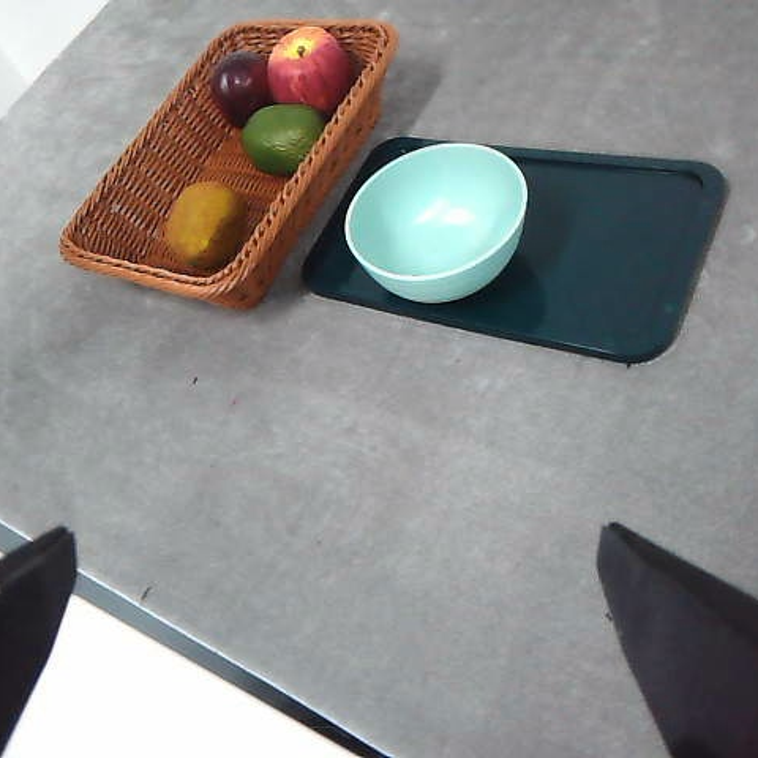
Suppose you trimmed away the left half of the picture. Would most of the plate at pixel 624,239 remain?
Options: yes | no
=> yes
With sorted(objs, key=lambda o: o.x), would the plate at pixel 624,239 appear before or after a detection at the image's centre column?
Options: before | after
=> after
